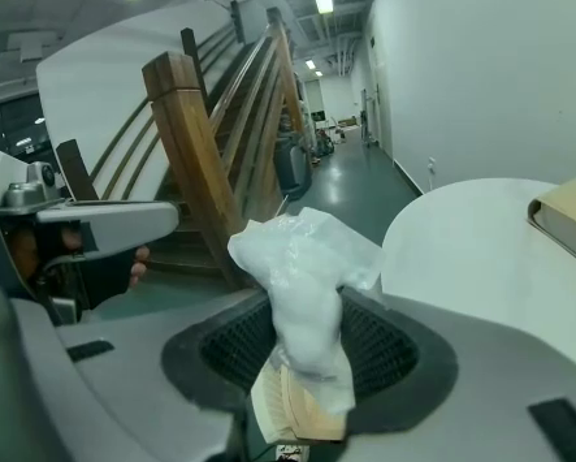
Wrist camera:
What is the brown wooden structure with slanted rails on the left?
A staircase with railings

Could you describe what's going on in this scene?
A gripper is in the foreground with a crumpled, whitish translucent item between its jaws. Behind it, a wooden staircase rises on the left and a long hallway with a greenish floor stretches into the distance. A rounded white surface sits on the right, next to a plain pale wall.

Estimate the distance between the camera and the spot at (346, 219). A rough figure will do. Tell me briefly.
Roughly 1.7 metres.

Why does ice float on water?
Ice floats because it is less dense than liquid water.

If I'm looking through this camera, how far away is the spot at (150, 276)? A rough figure will do. Answer in a sentence.
The camera is 1.6 metres from the spot at (150, 276).

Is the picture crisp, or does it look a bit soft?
A bit soft and blurry

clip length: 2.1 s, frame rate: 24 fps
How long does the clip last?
The clip lasts 2.1 s.

